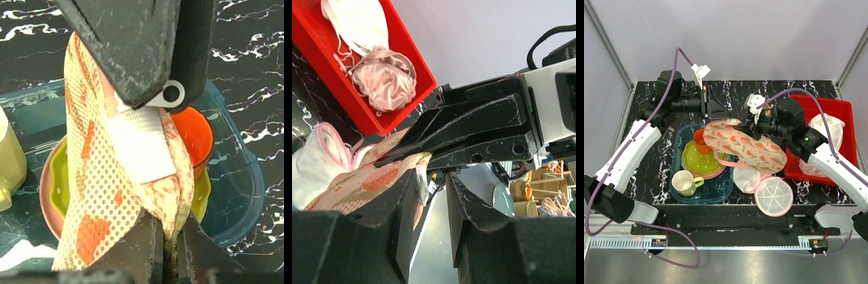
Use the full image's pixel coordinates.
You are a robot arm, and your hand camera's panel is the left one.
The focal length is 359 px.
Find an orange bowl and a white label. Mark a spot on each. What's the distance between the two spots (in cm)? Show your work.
Orange bowl: pixel (194, 134), depth ≈ 40.6 cm
White label: pixel (142, 144), depth ≈ 10.8 cm
Difference across the image ≈ 4.2 cm
Depth difference = 40.6 − 10.8 = 29.8 cm
Straight-line distance = √(difference across the image² + depth difference²) = √(4.2² + 29.8²) = 30.1 cm
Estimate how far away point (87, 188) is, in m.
0.17
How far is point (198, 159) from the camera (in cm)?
38.2
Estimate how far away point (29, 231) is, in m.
0.43
